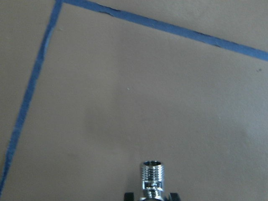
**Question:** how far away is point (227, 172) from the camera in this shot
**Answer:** 21.5 centimeters

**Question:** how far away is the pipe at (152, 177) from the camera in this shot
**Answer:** 14.9 centimeters

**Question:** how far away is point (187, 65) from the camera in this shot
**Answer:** 22.1 centimeters

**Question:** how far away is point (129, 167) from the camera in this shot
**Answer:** 21.7 centimeters

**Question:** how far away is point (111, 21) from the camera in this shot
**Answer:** 22.7 centimeters

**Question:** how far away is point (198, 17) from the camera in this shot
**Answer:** 22.4 centimeters

